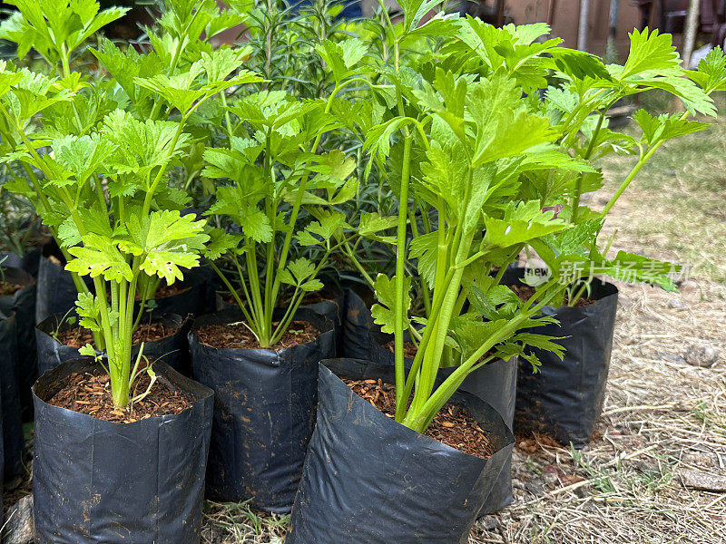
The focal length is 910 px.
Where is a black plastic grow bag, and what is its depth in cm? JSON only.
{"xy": [259, 412], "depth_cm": 70.7}
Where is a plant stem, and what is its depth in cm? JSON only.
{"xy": [399, 275], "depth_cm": 59.0}
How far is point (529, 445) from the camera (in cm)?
82.8
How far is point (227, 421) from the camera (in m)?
0.71
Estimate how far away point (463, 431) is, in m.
0.63
